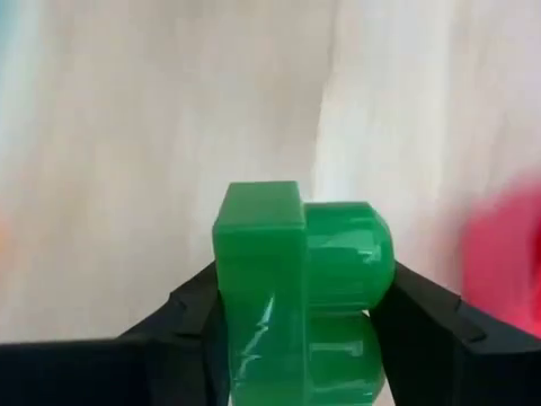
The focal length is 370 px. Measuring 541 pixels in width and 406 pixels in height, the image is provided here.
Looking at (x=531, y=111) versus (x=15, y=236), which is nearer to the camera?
(x=15, y=236)

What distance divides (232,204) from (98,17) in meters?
0.225

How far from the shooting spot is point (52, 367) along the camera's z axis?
35 millimetres

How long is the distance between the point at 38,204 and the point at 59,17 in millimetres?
124

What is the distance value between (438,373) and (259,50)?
0.768ft

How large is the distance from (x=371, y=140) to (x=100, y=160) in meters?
0.178

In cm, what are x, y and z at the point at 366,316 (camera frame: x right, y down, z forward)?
(2.4, 2.8, 9.1)

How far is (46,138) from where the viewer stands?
0.229 m

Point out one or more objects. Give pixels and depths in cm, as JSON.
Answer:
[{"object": "green block", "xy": [300, 294], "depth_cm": 7.7}]

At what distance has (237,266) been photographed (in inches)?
2.96

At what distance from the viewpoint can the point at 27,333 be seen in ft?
0.697

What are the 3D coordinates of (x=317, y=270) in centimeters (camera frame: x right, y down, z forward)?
(1.0, 1.5, 7.9)

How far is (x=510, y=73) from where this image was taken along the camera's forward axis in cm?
27.2

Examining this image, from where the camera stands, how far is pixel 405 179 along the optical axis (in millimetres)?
251

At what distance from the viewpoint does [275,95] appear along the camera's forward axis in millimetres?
249

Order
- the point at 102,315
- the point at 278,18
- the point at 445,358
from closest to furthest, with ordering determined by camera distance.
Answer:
the point at 445,358 < the point at 102,315 < the point at 278,18

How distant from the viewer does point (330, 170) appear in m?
0.246

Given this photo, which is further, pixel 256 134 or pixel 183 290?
pixel 256 134
